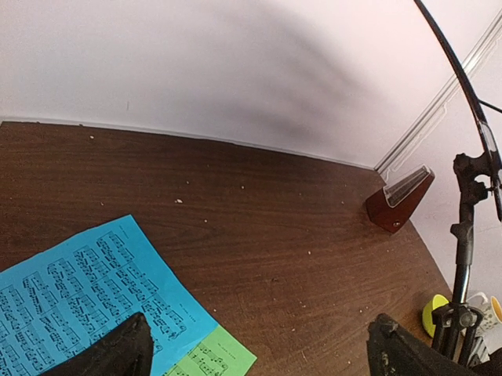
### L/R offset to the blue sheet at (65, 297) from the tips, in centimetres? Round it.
Left 23 cm.

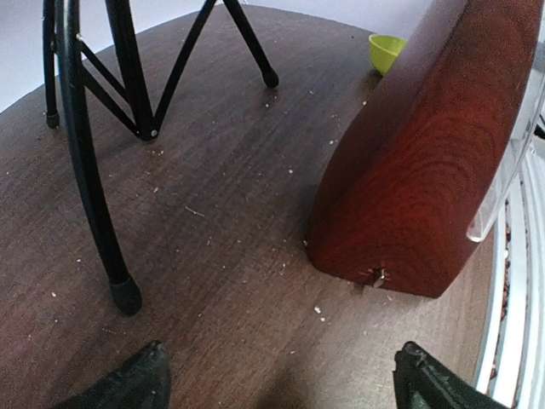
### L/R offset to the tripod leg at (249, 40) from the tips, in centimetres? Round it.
Left 4 cm.

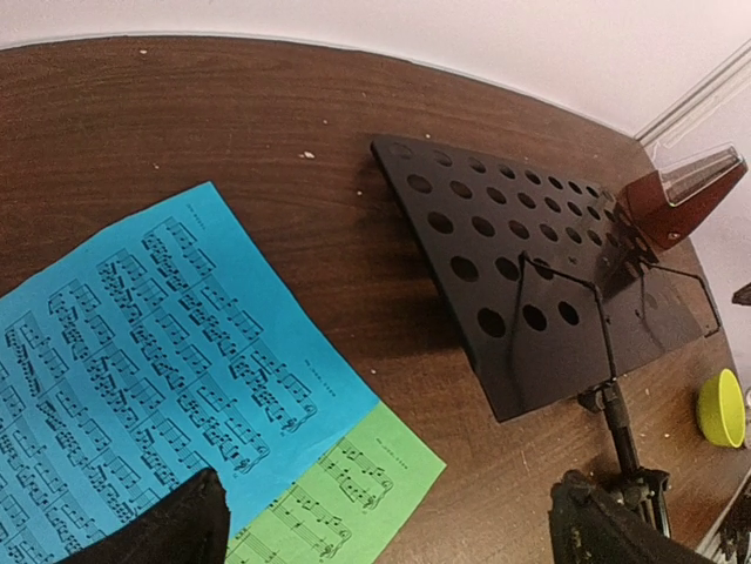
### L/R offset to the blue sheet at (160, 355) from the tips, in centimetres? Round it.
Left 14 cm.

